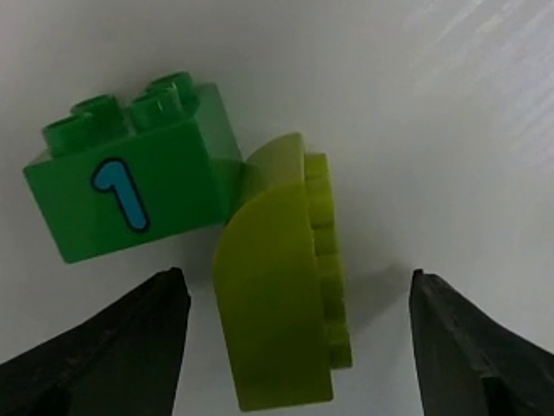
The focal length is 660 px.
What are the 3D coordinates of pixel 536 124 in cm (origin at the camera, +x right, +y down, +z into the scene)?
(5.7, -1.8, 14.0)

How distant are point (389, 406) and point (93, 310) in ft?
0.255

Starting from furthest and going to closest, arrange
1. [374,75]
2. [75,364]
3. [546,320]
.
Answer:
[546,320] > [374,75] > [75,364]

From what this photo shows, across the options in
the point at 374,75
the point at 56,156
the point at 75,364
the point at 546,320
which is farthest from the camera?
the point at 546,320

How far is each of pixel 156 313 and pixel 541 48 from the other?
3.72 inches

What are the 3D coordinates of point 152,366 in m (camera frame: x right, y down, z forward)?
(-0.023, 0.029, 0.124)

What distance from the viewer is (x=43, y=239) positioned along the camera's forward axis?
6.05 inches

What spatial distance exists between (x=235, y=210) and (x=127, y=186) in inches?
0.75

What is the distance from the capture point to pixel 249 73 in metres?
0.138

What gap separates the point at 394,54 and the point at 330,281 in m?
0.049

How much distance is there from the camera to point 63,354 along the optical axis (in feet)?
0.323

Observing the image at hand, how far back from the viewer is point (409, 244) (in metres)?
0.152

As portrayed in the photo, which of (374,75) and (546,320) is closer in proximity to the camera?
(374,75)

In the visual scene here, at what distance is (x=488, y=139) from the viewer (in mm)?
142

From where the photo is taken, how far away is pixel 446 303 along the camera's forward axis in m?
0.118

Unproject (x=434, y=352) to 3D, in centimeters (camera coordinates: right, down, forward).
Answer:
(2.9, 2.6, 11.8)

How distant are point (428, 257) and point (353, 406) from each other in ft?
0.149

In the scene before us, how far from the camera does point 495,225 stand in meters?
0.150

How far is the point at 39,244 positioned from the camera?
0.154 metres

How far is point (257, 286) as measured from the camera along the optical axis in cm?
12.2

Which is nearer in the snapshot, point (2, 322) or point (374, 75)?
point (374, 75)

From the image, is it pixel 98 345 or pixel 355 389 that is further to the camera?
pixel 355 389

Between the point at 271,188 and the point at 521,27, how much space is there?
0.209 feet
